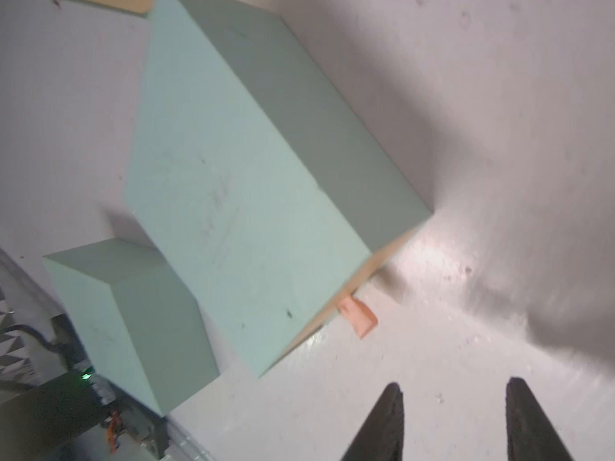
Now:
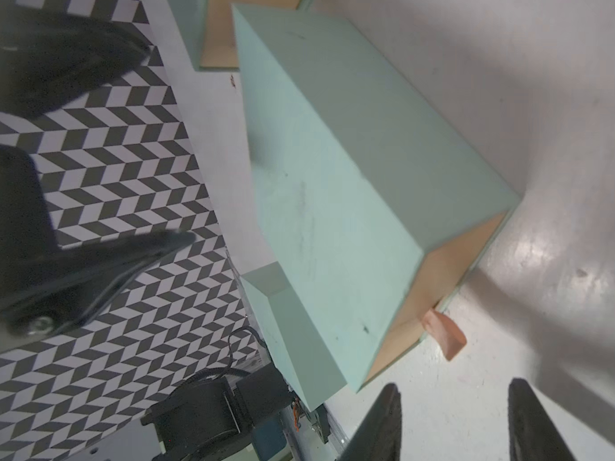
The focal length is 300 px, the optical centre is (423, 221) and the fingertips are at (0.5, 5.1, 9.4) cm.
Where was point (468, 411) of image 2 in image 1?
[366, 382]
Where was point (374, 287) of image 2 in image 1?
[314, 278]
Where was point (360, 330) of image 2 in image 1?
[281, 316]
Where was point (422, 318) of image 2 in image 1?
[338, 304]
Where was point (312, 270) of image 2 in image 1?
[220, 259]
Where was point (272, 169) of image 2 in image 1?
[177, 150]
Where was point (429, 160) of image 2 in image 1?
[371, 178]
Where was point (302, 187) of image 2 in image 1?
[226, 178]
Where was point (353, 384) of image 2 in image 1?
[256, 369]
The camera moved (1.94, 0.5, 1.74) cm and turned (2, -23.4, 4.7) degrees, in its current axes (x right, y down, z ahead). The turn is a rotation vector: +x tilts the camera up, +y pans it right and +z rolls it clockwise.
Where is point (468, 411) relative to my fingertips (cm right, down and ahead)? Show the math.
Match in image 1: (366, 382)
Lens distortion: small
With the camera's turn undone = (366, 382) rotated by (-2, 23.4, -4.7) degrees = (505, 398)
Parallax in x = 505 - 468 = 37 px
Pixels from centre = 505 - 423 = 82 px
Depth = (focal length * move right - pixels from centre * move ahead) / parallax = (300 * 1.94 - 82 * 1.74) / 37 = (582 - 142.68) / 37 = 439.32 / 37 = 11.9 cm
Right of the camera ~ 1.8 cm
Down from the camera ~ 7.0 cm
Offset = (right, down, depth) - fingertips = (1.8, 7.0, 11.9) - (0.5, 5.1, 9.4) = (1.3, 1.9, 2.5) cm
If I closed now, would that point be between the fingertips? no
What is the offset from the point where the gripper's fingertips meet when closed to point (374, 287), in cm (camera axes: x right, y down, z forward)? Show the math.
Match in image 1: (314, 278)
Lens distortion: small
With the camera's turn undone = (314, 278) rotated by (-2, 23.4, -4.7) degrees = (446, 289)
Parallax in x = 446 - 374 = 72 px
Pixels from centre = 446 - 423 = 23 px
Depth = (focal length * move right - pixels from centre * move ahead) / parallax = (300 * 1.94 - 23 * 1.74) / 72 = (582 - 40.02) / 72 = 541.98 / 72 = 7.5 cm
Right of the camera = (x - centre x) * depth / focal length = (374 - 423) * 7.5 / 300 = -1.2 cm
Down from the camera = (y - centre y) * depth / focal length = (287 - 221) * 7.5 / 300 = 1.6 cm
Offset = (right, down, depth) - fingertips = (-1.2, 1.6, 7.5) - (0.5, 5.1, 9.4) = (-1.7, -3.5, -1.9) cm
If I closed now, would that point be between the fingertips? no
